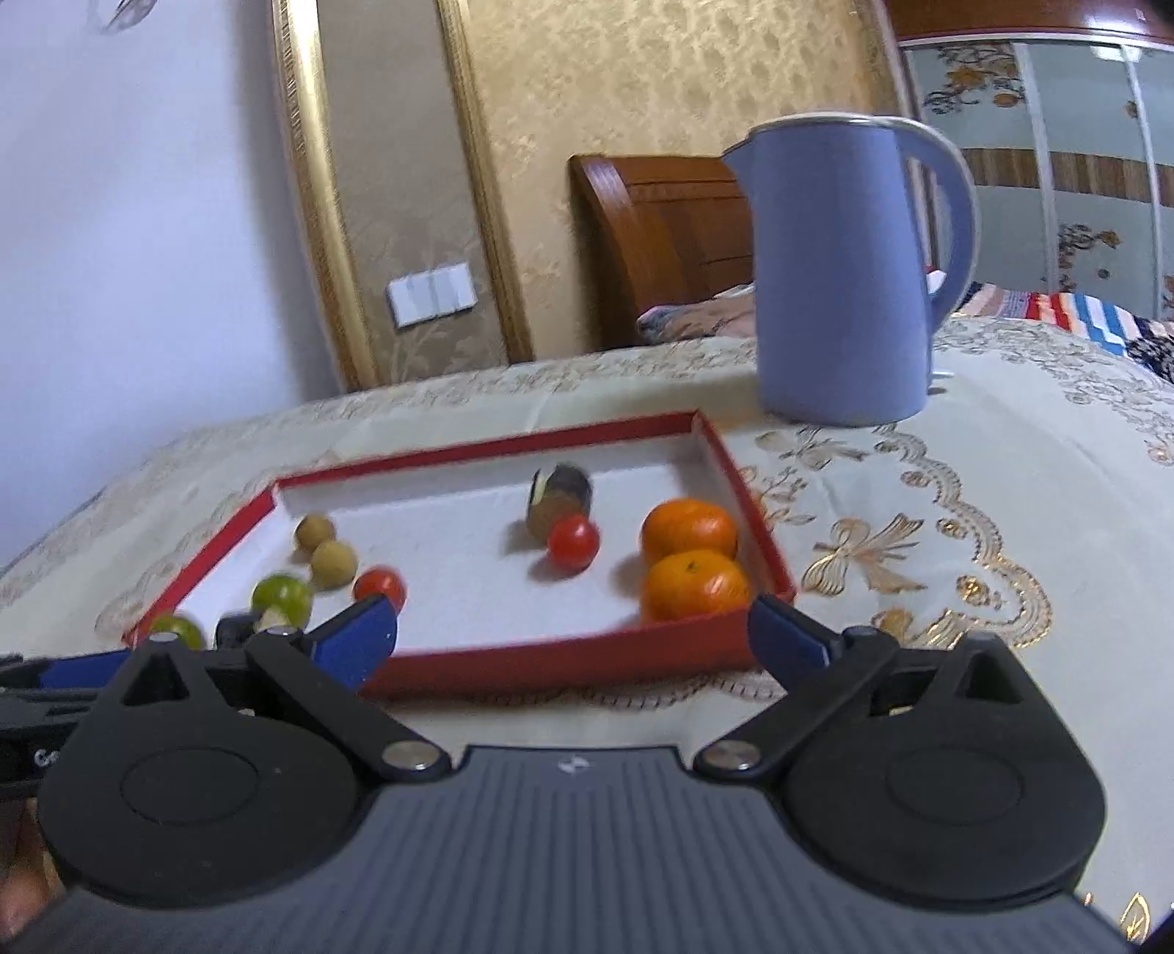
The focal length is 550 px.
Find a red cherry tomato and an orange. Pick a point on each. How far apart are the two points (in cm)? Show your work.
Red cherry tomato: at (572, 544), depth ≈ 26.1 cm
Orange: at (687, 584), depth ≈ 19.7 cm
Gap across the image ≈ 4.3 cm
Depth gap = 26.1 − 19.7 = 6.4 cm
Total distance = √(gap across the image² + depth gap²) = √(4.3² + 6.4²) = 7.7 cm
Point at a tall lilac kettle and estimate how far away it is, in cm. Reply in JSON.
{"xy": [850, 319], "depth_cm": 34.6}
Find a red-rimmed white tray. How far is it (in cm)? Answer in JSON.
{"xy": [491, 617], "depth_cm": 24.9}
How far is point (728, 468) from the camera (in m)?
0.283
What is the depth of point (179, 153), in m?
0.726
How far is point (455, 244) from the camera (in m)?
1.034
